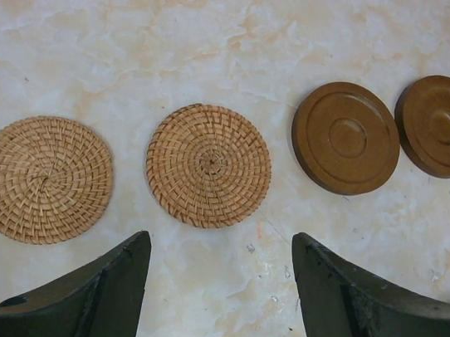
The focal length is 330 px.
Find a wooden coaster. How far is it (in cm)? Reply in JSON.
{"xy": [344, 132], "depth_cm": 30.8}
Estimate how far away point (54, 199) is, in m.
0.243
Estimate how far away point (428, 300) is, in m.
0.075
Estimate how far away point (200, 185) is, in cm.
27.1
